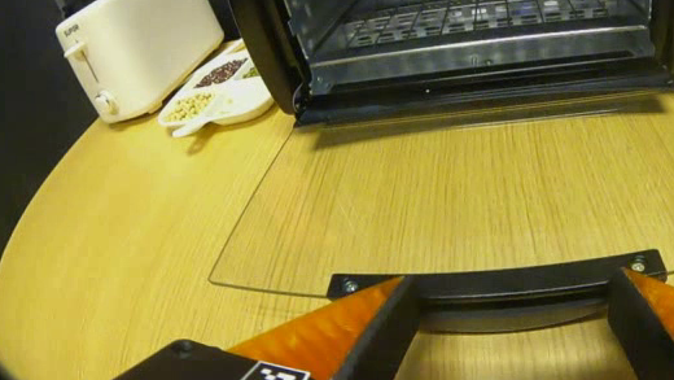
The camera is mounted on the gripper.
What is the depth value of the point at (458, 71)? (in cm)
Around 25.1 cm.

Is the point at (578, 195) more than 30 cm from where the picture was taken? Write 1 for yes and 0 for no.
0

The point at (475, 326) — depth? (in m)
Somewhere near 0.160 m.

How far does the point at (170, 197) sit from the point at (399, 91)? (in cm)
Approximately 21.8 cm.

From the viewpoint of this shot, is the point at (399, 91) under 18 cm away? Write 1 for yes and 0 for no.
0

